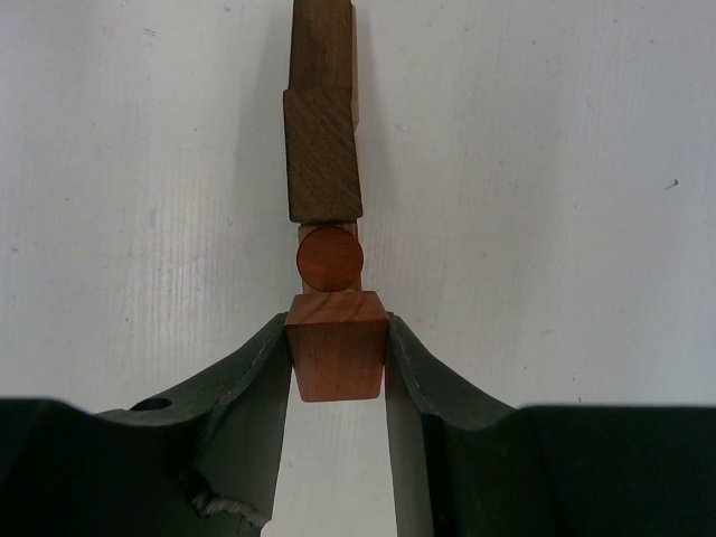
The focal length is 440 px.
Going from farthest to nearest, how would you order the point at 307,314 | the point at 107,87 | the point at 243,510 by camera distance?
the point at 107,87 > the point at 307,314 > the point at 243,510

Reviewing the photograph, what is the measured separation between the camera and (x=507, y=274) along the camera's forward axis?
275 mm

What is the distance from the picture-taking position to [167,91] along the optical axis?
0.246m

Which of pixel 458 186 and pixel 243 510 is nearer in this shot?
pixel 243 510

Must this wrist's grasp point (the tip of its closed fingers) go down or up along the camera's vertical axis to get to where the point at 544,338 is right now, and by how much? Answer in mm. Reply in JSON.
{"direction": "down", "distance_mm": 24}

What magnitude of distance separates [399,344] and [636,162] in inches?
9.80

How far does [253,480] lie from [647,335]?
29.0 centimetres

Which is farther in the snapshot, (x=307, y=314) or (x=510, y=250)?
(x=510, y=250)

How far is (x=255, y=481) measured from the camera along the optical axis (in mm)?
93

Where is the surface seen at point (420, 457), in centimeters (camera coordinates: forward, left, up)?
(6.7, -0.9, -2.8)

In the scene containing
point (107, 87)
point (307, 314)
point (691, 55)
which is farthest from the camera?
point (691, 55)

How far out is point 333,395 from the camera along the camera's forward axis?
6.09 inches

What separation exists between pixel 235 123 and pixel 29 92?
113 mm

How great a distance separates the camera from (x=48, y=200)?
0.246 metres

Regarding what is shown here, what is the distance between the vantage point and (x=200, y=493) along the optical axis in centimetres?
6.4

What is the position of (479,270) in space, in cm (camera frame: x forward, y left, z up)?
(27.3, -7.5, 0.3)

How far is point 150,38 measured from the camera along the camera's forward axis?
0.797 feet

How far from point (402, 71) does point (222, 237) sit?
14.4 cm

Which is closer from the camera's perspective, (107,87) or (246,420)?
(246,420)

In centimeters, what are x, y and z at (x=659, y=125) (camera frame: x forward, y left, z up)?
(27.4, -19.0, 9.4)

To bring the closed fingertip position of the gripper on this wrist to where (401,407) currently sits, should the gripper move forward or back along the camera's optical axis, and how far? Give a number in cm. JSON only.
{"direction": "back", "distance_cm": 5.4}

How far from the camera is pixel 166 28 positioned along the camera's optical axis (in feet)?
0.797

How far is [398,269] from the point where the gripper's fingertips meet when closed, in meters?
0.124

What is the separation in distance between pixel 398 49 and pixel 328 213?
0.138 m

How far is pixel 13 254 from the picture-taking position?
0.811 feet

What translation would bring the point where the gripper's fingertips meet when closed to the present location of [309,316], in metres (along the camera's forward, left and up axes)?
(-0.020, 0.008, 0.004)

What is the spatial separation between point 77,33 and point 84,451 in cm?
28.1
